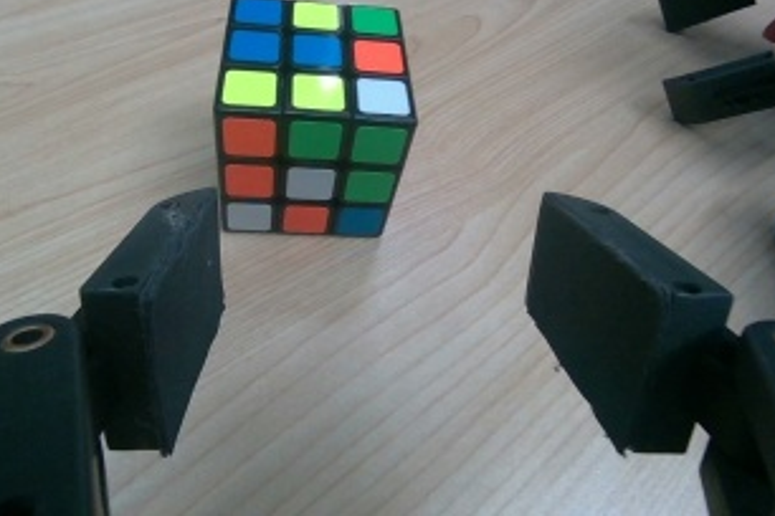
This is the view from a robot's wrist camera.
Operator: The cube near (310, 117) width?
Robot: 0.054 m.
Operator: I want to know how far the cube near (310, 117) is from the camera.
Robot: 0.149 m.
